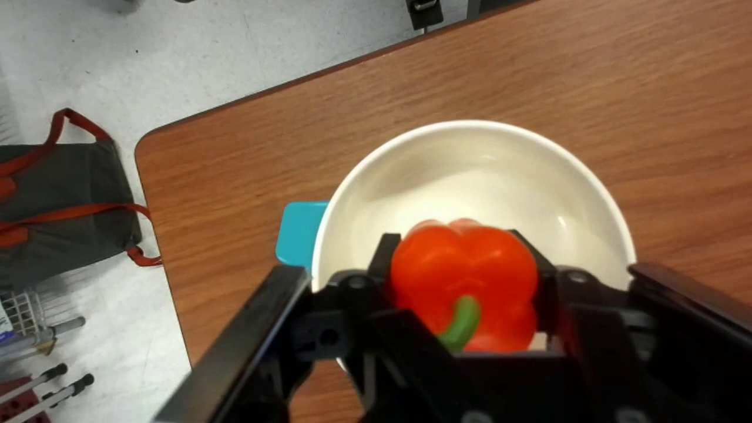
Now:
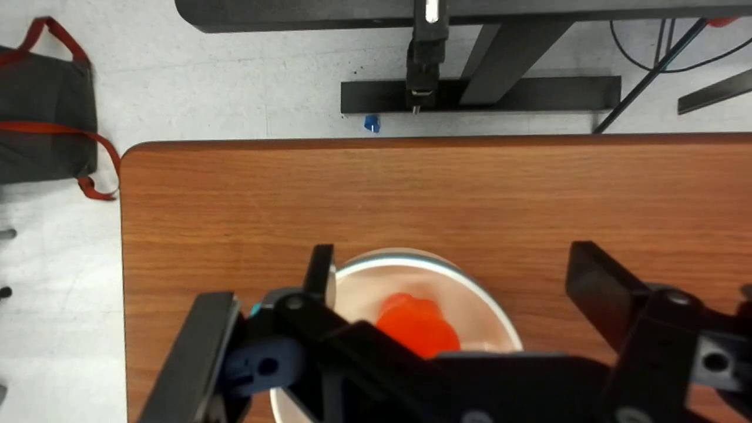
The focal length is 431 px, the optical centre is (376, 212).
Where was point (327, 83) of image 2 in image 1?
hidden
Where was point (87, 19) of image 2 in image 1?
[100, 101]
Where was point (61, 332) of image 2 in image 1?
[147, 404]
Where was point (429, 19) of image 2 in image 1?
out of view
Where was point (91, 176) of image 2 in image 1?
[139, 245]
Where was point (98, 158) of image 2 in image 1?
[141, 227]
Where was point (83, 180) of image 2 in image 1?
[132, 250]
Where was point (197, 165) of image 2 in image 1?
[210, 132]
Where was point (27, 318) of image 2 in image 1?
[113, 400]
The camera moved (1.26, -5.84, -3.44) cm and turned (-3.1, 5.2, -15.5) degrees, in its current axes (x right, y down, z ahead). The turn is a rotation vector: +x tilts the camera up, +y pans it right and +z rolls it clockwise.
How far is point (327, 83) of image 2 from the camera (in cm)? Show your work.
In image 1: hidden, so can't triangulate
Depth by eye ≈ 99.0 cm
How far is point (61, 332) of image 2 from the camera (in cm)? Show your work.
In image 1: (147, 404)
Lens distortion: small
With the camera's turn undone = (147, 404) rotated by (3.1, -5.2, 15.5) degrees = (57, 312)
Parallax in y = 312 - 332 = -20 px
Pixels from centre = 312 - 212 = 100 px
Depth = (focal length × move down - pixels from centre × move ahead) / parallax = (431 × (-5.84) - 100 × (-3.44)) / (-20) = (-2517.04 - (-344)) / (-20) = -2173.04 / (-20) = 108.7 cm
